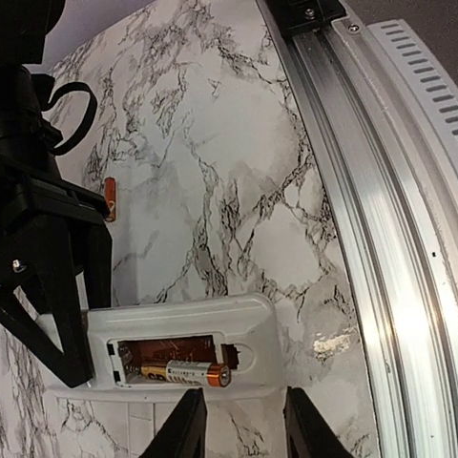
Measured sideways from the fingers, the position of the coppery battery located at (x=198, y=374) is 0.7 inches to the left.
In the gripper's forward direction, the gap from the tips to the coppery battery located at (x=198, y=374) measures 1.0 inches.
